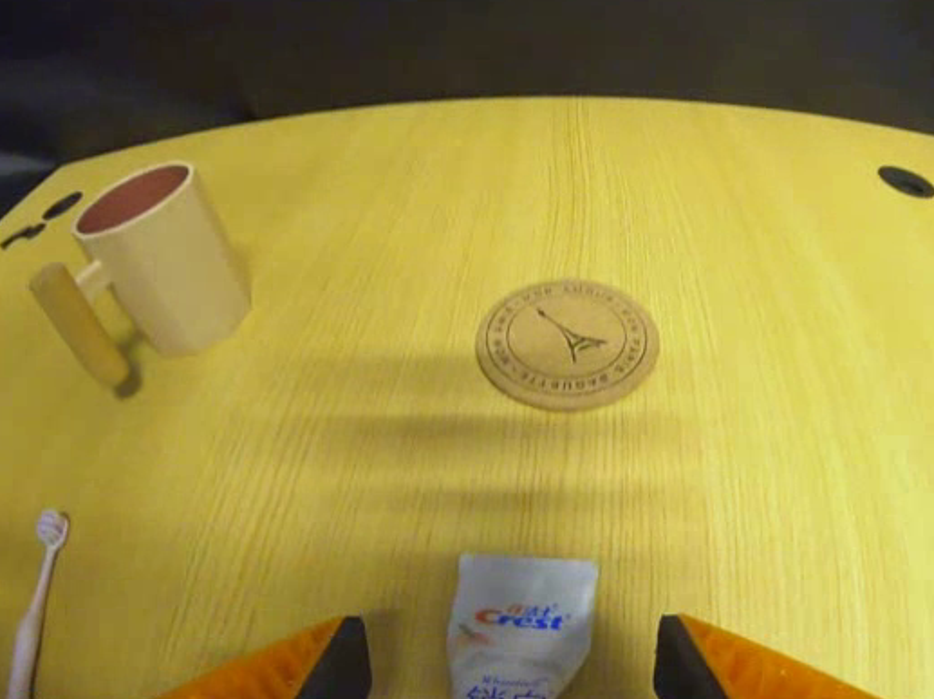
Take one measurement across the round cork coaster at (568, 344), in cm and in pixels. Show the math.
Real size ≈ 9.1 cm
Edge pixels: (477, 345), (658, 345)
Size in the image = 658 - 477 = 181 px
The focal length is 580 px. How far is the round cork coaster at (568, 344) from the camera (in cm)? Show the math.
Depth = focal length × real size / size in the image = 580 × 9.1 / 181 = 29.2 cm
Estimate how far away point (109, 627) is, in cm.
19.2
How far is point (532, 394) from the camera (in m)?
0.271
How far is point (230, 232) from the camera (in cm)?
39.1
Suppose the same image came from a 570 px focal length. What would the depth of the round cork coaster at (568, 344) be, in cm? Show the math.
Depth = focal length × real size / size in the image = 570 × 9.1 / 181 = 28.7 cm
